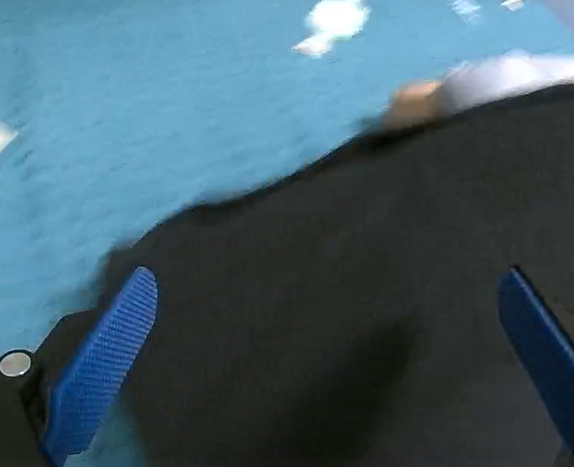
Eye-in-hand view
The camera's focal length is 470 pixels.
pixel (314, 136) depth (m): 0.409
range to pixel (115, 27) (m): 0.404
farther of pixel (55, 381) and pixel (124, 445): pixel (124, 445)
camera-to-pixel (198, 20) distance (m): 0.440
